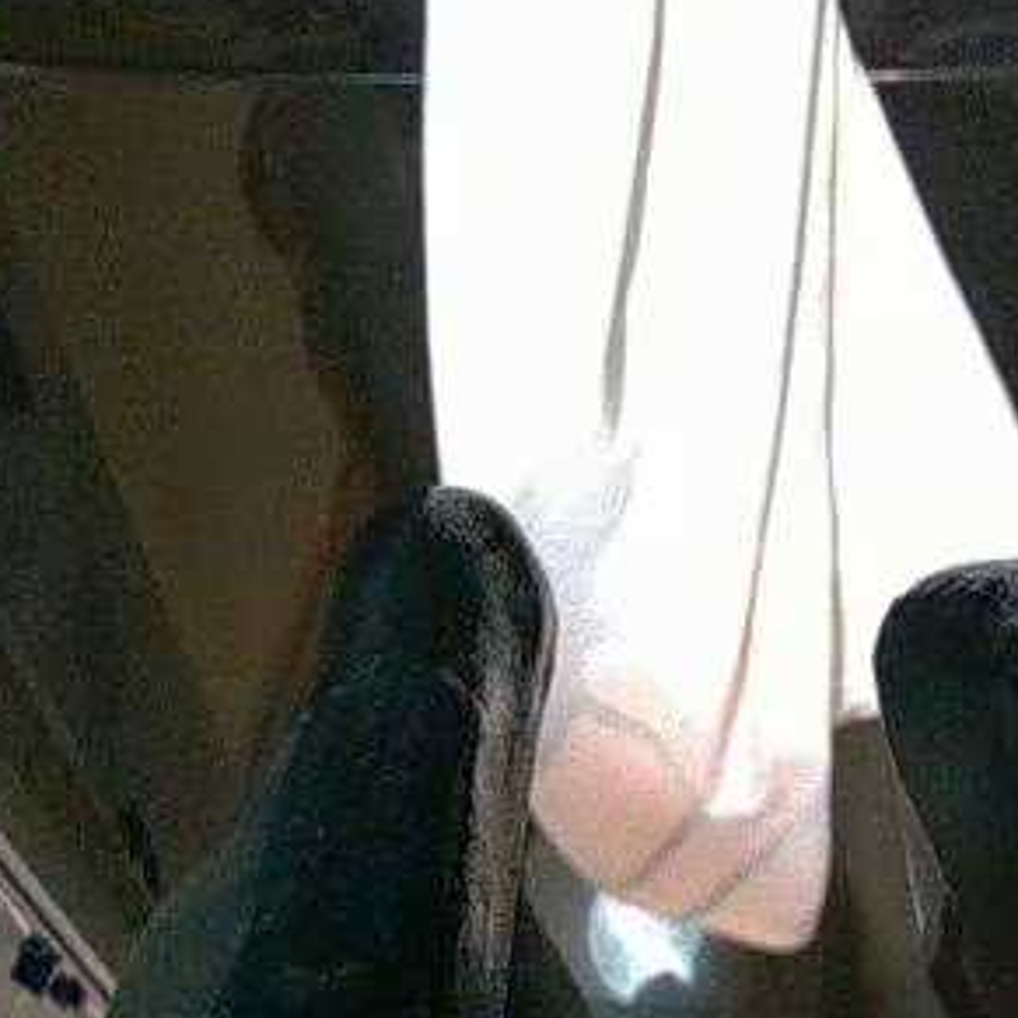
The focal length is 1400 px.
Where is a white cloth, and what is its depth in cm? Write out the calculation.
Position in the image: (715, 376)
Edges: (437, 428), (953, 286)
Apparent span = sqrt((953 - 437)^2 + (428 - 286)^2) = 535 px
Physical span: about 13.9 cm
Distance = focal length * physical span / apparent span = 1400 * 13.9 / 535 = 36.4 cm
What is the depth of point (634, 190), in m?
0.33
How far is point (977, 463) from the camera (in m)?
0.38
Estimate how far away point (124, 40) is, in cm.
36.5
